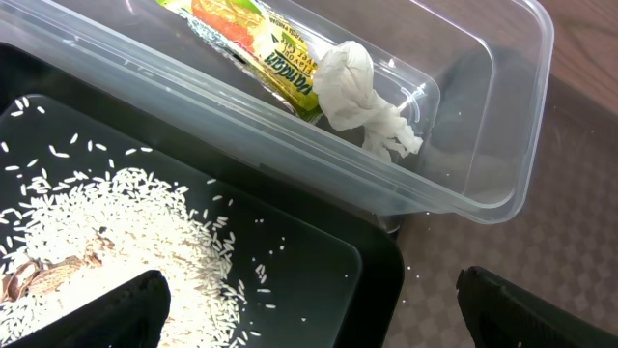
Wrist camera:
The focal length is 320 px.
In the left-right direction, how far is the white tissue from the fingers? Tell me briefly. Should be 2.6 centimeters right.
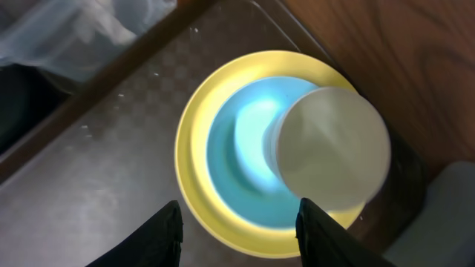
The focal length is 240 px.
In the left-right direction, how far is the light blue bowl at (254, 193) from the fingers? Tell me briefly. Should be 1.8 centimeters right.
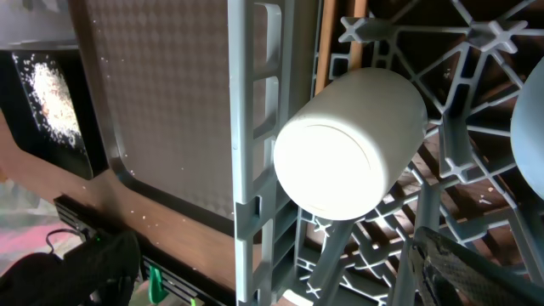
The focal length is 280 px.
In the left-right direction, how far is the white cup at (350, 139) from the fingers? Tell me briefly. Should be 3.4 centimeters right.
